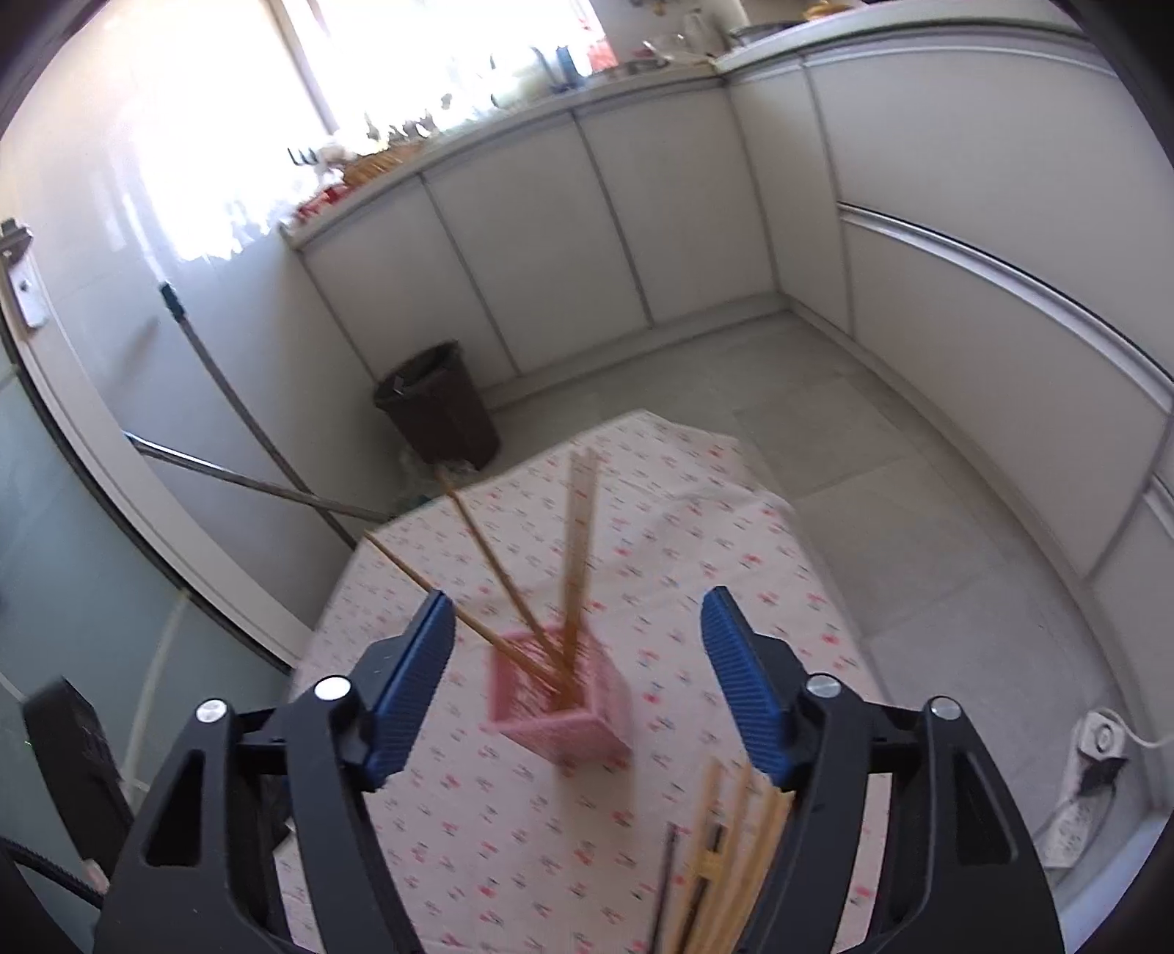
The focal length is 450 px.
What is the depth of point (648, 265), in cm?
109.6
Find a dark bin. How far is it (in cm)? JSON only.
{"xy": [430, 398], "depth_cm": 97.5}
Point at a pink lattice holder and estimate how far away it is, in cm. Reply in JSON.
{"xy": [593, 730], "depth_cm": 26.2}
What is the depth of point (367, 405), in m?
1.145
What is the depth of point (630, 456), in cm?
54.8
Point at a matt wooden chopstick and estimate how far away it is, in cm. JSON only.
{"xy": [503, 647], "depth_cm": 29.4}
